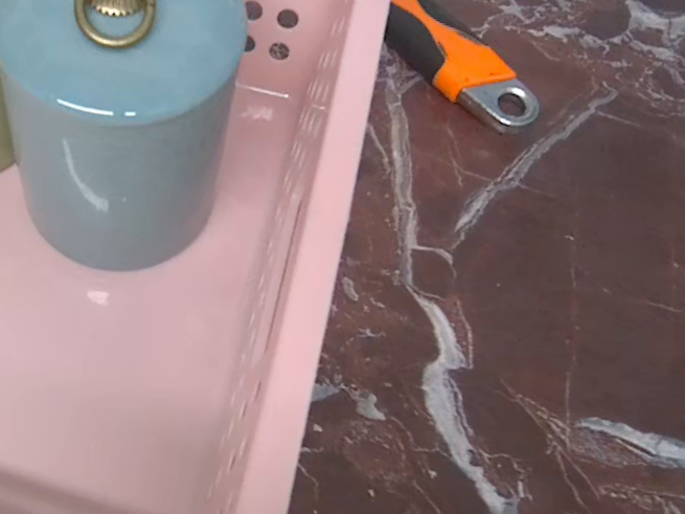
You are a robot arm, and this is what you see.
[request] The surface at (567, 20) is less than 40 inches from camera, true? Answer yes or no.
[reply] yes
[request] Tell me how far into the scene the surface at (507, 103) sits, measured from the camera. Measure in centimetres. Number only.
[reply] 36.1
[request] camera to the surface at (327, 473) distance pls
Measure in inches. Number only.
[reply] 10.1
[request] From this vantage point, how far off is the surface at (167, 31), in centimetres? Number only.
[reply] 21.1
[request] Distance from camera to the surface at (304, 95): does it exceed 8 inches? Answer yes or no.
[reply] yes
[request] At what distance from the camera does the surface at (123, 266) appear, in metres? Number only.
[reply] 0.265
